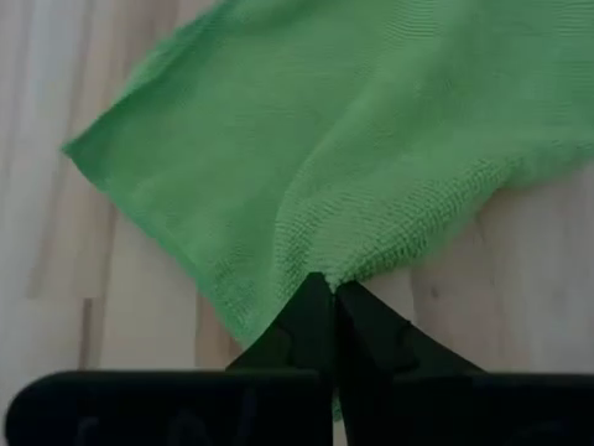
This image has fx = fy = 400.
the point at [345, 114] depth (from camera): 7 inches
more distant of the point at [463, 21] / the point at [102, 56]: the point at [102, 56]
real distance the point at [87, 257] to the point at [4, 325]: 2 inches
